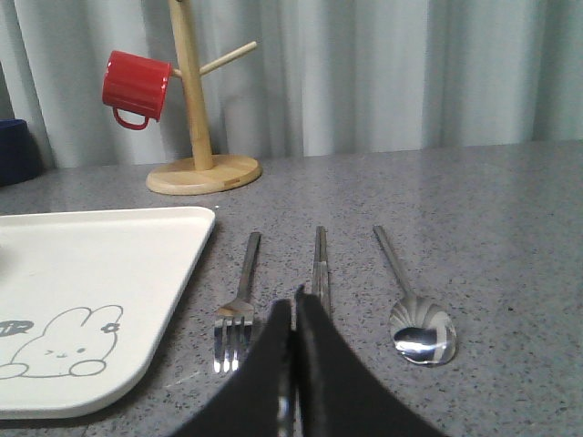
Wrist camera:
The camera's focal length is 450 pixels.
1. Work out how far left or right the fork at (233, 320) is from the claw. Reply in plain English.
Looks like 1.4 inches to the left.
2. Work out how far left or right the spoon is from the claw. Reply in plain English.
Looks like 2.9 inches to the right.
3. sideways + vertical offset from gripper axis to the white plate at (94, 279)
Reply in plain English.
Shift 6.2 inches to the left and 4.2 inches down.
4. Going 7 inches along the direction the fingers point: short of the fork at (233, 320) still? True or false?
false
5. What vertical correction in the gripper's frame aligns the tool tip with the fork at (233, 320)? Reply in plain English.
The up/down offset of the fork at (233, 320) from the tool axis, in the gripper's frame, is 3.4 inches down.
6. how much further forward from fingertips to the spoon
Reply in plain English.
4.7 inches forward.
